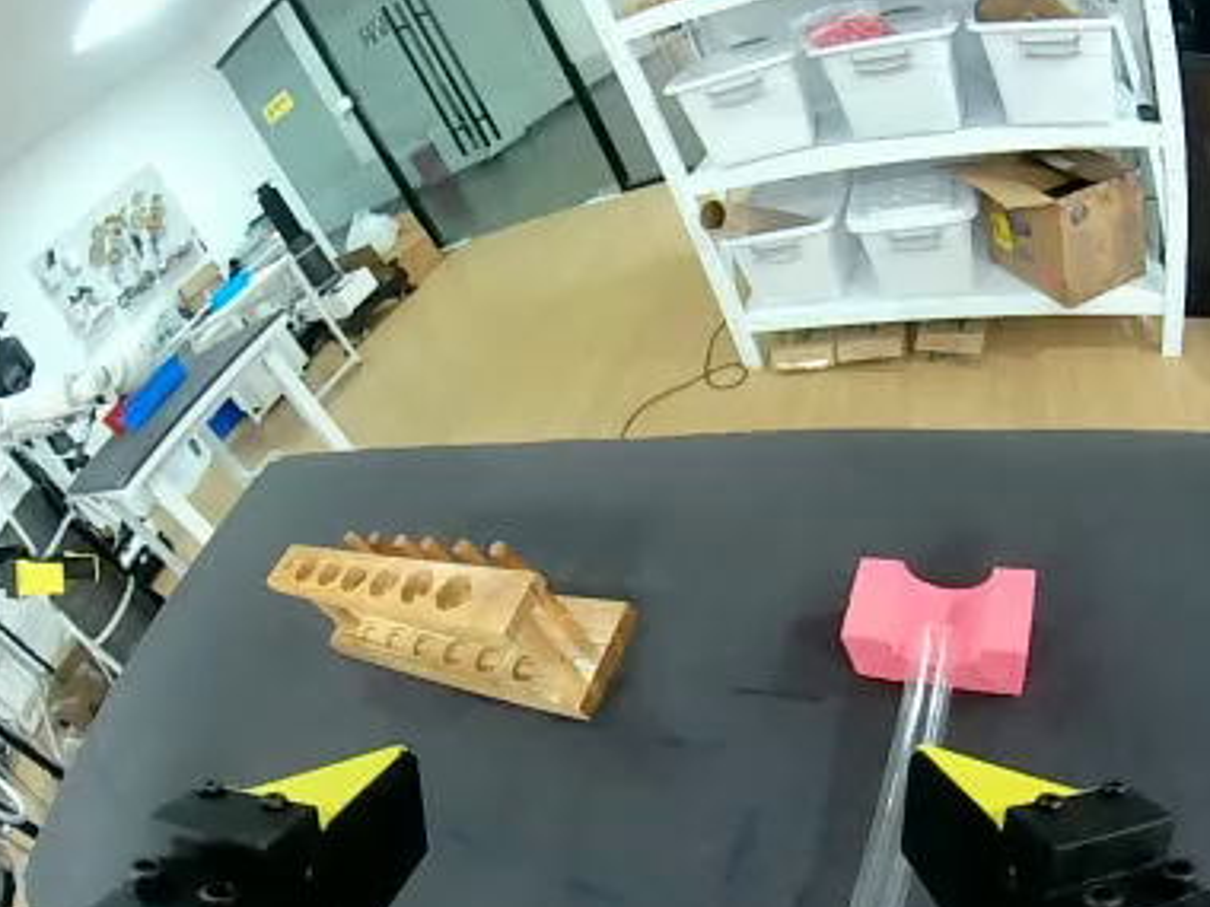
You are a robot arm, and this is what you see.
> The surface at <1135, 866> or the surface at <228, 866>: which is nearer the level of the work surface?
The surface at <1135, 866>.
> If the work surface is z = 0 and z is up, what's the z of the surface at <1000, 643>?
Approximately 4.0 cm.
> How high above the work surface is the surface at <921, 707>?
Approximately 1.9 cm.
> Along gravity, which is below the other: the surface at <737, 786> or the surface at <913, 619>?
The surface at <737, 786>.
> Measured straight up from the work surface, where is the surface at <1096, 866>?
Approximately 19.4 cm.
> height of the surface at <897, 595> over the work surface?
Approximately 3.9 cm.
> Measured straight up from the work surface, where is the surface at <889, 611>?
Approximately 3.8 cm.
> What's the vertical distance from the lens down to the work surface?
Approximately 27.9 cm.
